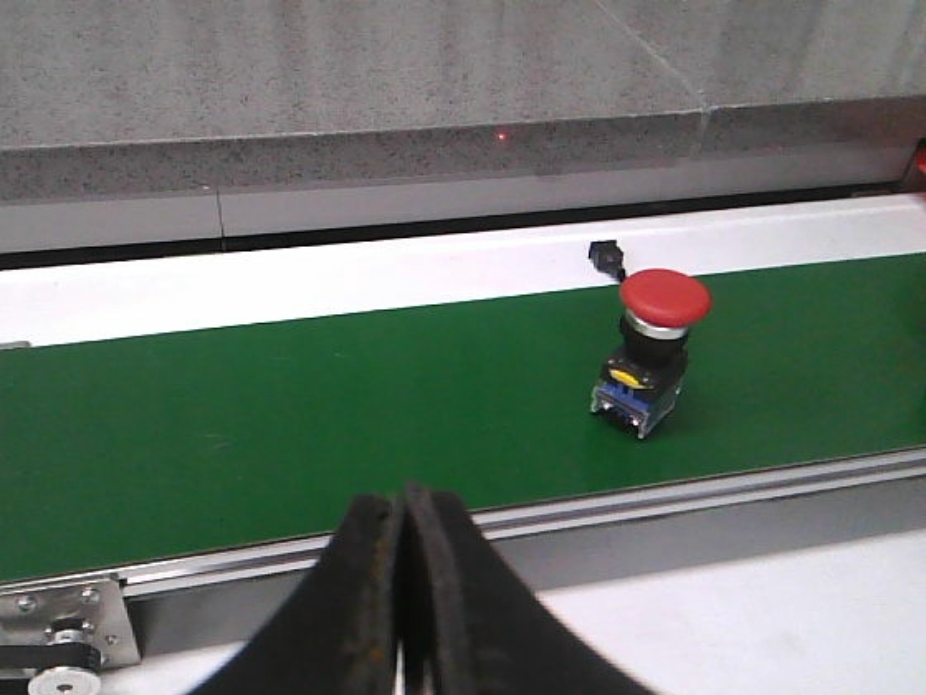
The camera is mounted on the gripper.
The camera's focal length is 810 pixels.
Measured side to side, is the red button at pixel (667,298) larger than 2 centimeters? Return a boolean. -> true
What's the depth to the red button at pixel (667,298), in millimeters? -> 351 millimeters
